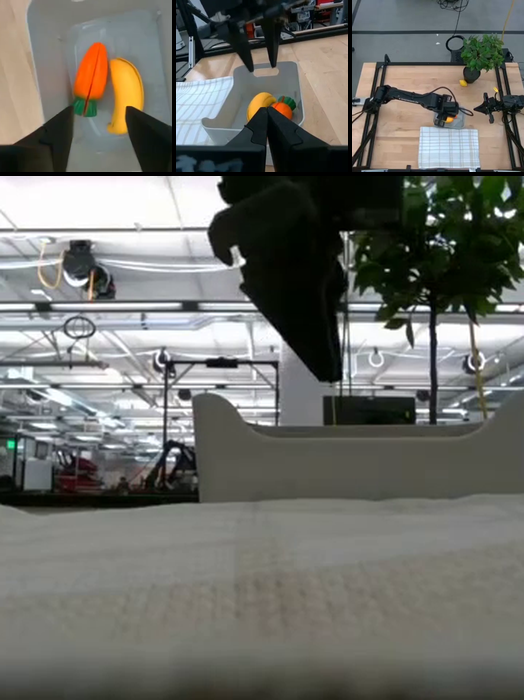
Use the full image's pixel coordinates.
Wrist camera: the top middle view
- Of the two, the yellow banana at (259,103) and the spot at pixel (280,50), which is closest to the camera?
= yellow banana at (259,103)
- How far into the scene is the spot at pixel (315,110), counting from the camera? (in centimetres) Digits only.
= 30.6
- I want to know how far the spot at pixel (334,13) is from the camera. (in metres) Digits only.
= 2.126
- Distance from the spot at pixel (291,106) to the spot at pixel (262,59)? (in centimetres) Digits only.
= 32.2
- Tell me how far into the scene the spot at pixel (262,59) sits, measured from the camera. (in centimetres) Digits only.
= 57.8
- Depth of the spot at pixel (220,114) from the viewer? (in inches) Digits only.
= 10.4
